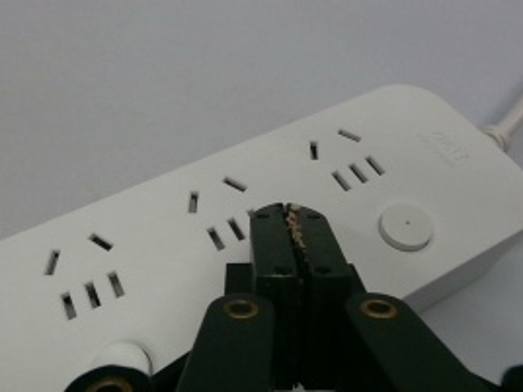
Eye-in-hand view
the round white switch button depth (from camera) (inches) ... 4.6
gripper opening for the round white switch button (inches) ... 0.5
